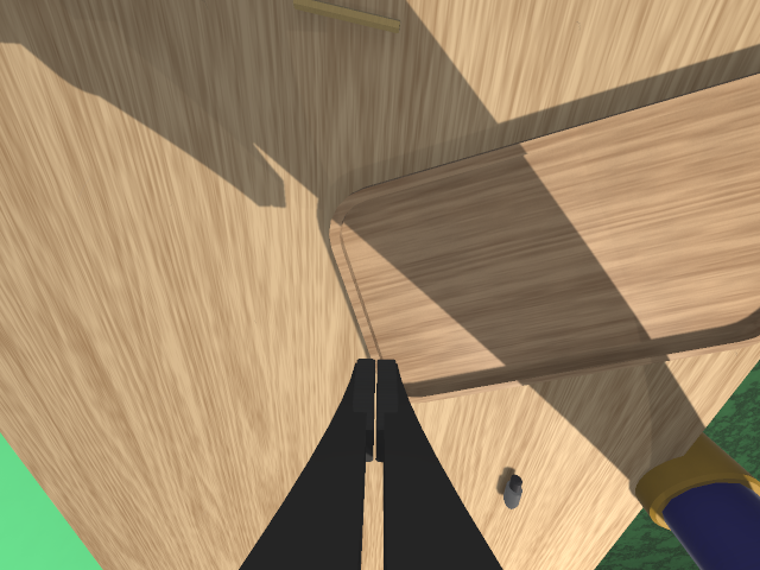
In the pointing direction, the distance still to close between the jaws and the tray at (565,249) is 7.2 centimetres.
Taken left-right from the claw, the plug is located 12.9 centimetres right.
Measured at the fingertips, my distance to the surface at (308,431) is 17.8 centimetres.
